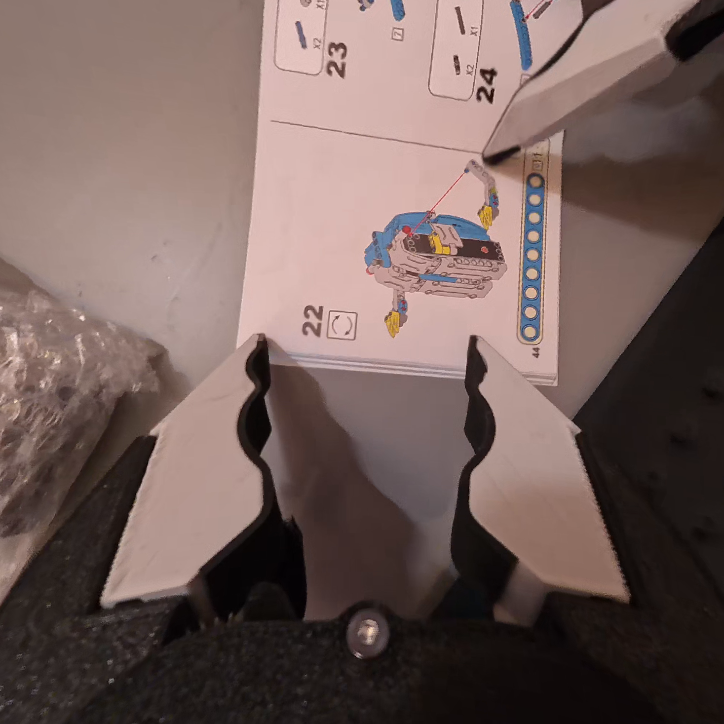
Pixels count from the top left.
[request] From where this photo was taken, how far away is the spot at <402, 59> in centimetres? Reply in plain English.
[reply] The spot at <402, 59> sits about 17.5 cm away.
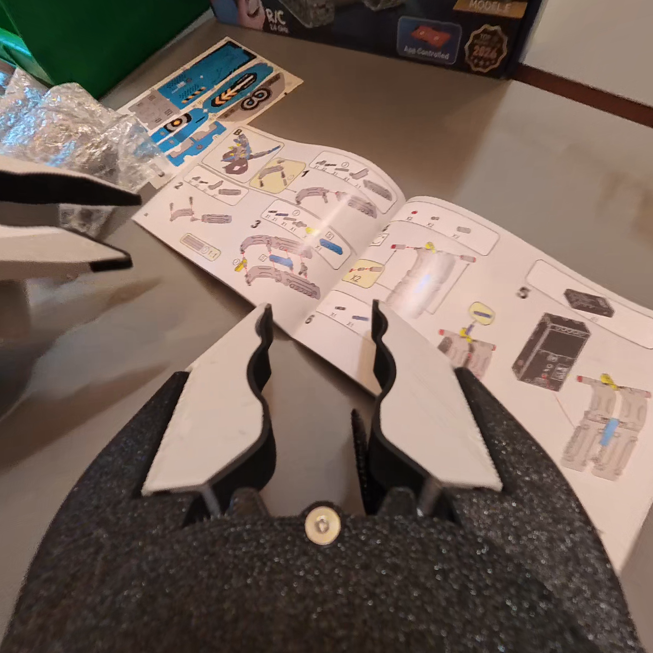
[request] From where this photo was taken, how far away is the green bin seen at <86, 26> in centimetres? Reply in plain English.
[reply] The green bin seen at <86, 26> sits about 28.3 cm away.
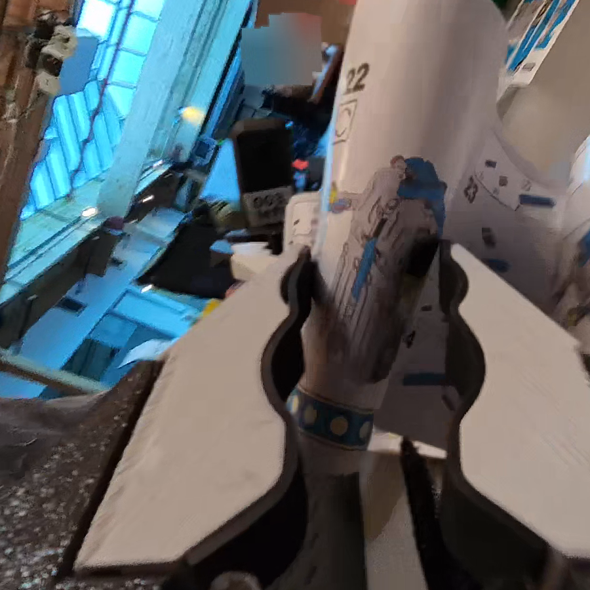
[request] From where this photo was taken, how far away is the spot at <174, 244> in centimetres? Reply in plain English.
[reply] The spot at <174, 244> sits about 157.6 cm away.
